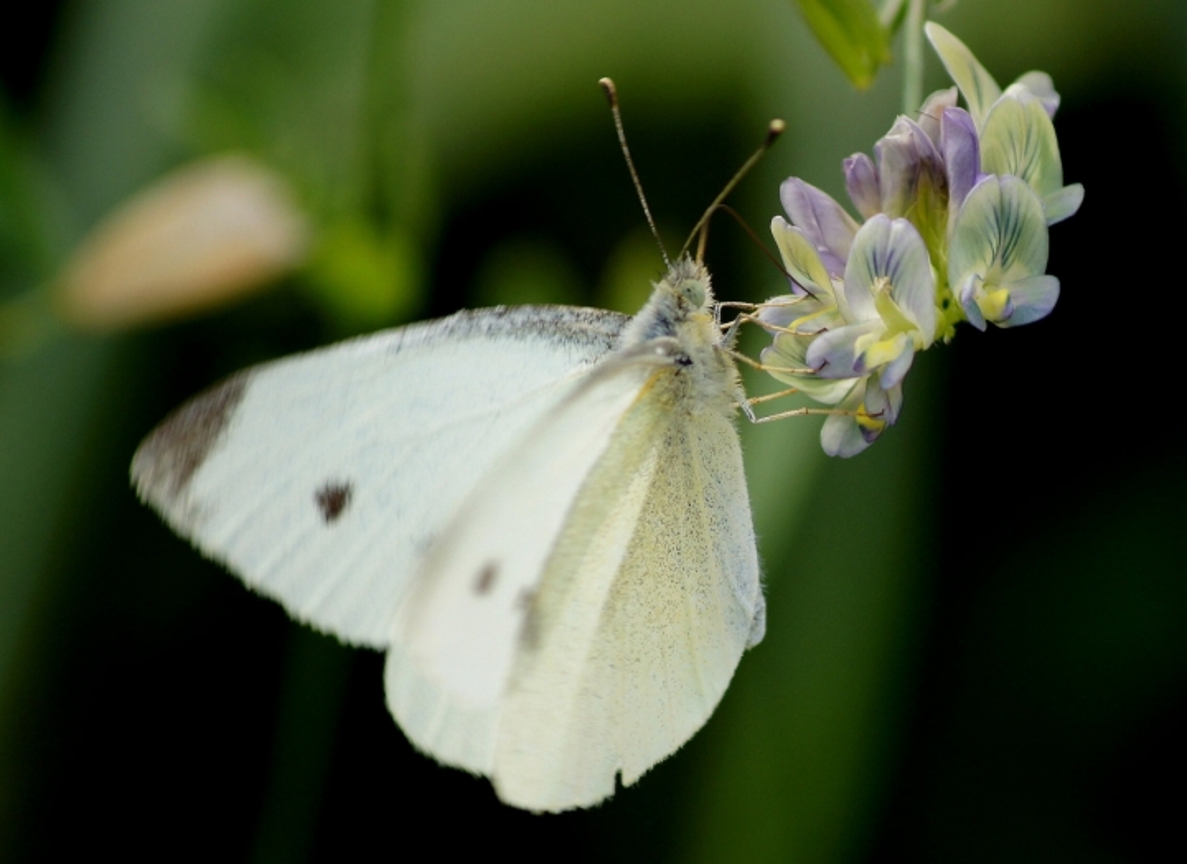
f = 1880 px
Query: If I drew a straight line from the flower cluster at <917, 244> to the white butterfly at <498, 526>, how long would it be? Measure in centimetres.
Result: about 2.6 cm
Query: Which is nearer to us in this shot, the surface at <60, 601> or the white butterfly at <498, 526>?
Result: the white butterfly at <498, 526>
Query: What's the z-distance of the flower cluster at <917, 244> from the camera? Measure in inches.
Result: about 3.4 in
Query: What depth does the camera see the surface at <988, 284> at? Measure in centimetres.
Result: about 8.9 cm
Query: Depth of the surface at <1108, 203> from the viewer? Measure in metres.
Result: about 0.134 m
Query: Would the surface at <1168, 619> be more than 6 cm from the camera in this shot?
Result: yes
